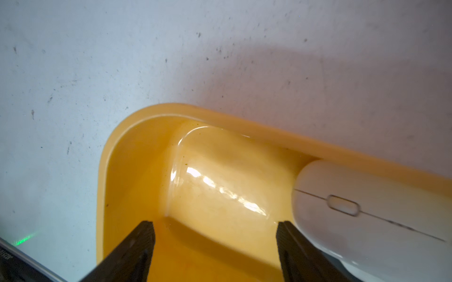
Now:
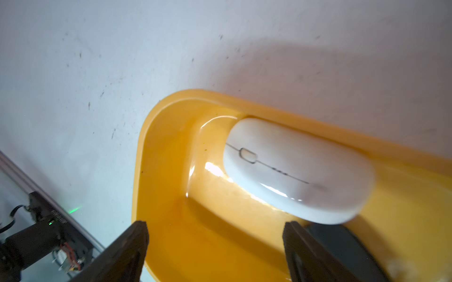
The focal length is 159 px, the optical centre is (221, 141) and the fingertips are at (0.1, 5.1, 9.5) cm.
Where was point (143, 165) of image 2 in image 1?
[108, 196]
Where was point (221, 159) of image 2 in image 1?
[205, 173]
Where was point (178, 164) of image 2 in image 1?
[154, 183]
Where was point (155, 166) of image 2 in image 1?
[126, 192]
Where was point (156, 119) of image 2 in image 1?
[122, 140]
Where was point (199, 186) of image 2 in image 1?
[180, 205]
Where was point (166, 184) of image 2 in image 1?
[141, 209]
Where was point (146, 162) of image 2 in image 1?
[112, 191]
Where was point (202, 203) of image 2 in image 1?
[184, 223]
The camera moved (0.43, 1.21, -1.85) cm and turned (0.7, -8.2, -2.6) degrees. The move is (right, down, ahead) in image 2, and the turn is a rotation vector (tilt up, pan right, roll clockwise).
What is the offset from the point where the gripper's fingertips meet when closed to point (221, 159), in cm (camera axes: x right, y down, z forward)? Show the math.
Same point in image 1: (205, 173)
Lens distortion: small
Without the rotation = (205, 173) rotated by (-0.7, 8.2, 2.6) degrees = (226, 175)
Parallax in y = 175 - 159 = 16 px
Pixels from centre = 175 - 141 = 34 px
Depth = (focal length * move down - pixels from centre * move ahead) / parallax = (159 * 1.21 - 34 * (-1.85)) / 16 = (192.39 - (-62.9)) / 16 = 255.29 / 16 = 16.0 cm
Right of the camera = (x - centre x) * depth / focal length = (221 - 221) * 16.0 / 159 = 0.0 cm
Down from the camera = (y - centre y) * depth / focal length = (159 - 141) * 16.0 / 159 = 1.8 cm
Offset = (right, down, depth) - fingertips = (0.0, 1.8, 16.0) - (0.1, 5.1, 9.5) = (-0.1, -3.3, 6.5) cm
If I closed now, would that point be between the fingertips? no
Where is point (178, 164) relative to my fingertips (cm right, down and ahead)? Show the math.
Same point in image 1: (154, 183)
Lens distortion: small, but non-square pixels can throw off triangulation
Depth ≈ 17.2 cm
Right of the camera = (x - centre x) * depth / focal length = (178 - 221) * 17.2 / 159 = -4.7 cm
Down from the camera = (y - centre y) * depth / focal length = (164 - 141) * 17.2 / 159 = 2.5 cm
Offset = (right, down, depth) - fingertips = (-4.7, 2.5, 17.2) - (0.1, 5.1, 9.5) = (-4.8, -2.6, 7.7) cm
If I closed now, would that point be between the fingertips? no
